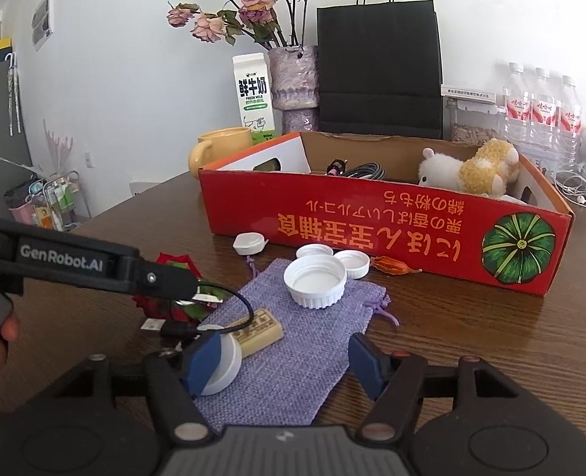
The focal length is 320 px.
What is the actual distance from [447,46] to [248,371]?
0.713 metres

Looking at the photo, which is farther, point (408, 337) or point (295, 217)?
point (295, 217)

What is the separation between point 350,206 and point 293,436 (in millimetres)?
201

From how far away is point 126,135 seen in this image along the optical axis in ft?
3.805

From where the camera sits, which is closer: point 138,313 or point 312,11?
point 138,313

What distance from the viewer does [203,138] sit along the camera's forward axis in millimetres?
497

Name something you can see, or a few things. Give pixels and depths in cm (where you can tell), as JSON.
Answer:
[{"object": "white cap", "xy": [223, 367]}, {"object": "tan bar", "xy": [257, 331], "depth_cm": 17.6}, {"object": "red cardboard box", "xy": [372, 232], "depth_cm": 24.1}, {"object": "purple drawstring pouch", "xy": [299, 339], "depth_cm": 18.0}, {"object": "plush toy", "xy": [468, 166], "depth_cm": 31.6}, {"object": "large white lid", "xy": [315, 280], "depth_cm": 21.1}]

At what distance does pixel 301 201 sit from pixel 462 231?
0.127 m

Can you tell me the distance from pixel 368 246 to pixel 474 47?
59.1cm

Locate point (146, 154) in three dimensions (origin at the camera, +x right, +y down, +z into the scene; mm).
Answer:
(-578, -341, 1145)

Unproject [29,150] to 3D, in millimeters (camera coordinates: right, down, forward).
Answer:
(-2133, -769, 1860)

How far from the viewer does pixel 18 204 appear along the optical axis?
5.284ft

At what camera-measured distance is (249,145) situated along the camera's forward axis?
0.528 m

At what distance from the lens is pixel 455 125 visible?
0.521 metres

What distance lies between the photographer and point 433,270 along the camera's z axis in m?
0.229

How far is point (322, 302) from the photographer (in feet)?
0.644

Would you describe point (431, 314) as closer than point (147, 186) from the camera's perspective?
Yes

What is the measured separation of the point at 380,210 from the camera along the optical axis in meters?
0.228
